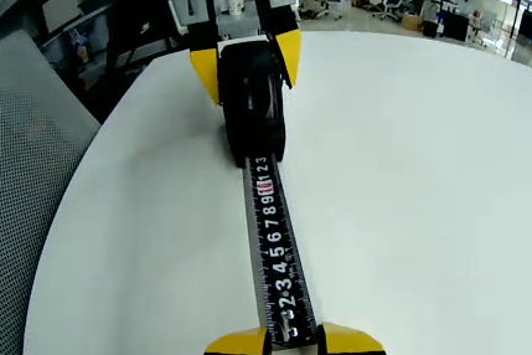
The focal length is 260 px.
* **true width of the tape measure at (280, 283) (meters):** 0.025
